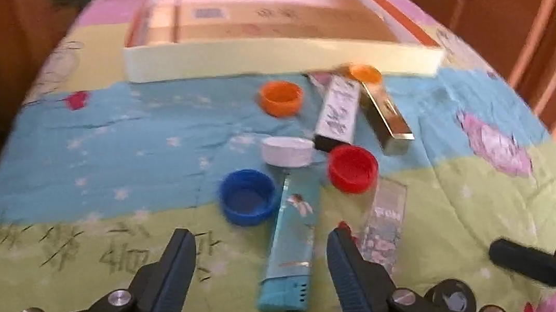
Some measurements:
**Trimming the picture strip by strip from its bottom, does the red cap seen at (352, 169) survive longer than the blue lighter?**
Yes.

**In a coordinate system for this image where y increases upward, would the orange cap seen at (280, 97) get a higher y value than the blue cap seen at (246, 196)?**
Yes.

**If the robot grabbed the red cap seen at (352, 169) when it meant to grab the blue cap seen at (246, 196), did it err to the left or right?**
Right.

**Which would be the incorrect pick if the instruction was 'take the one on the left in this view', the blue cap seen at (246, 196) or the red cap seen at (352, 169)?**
The red cap.

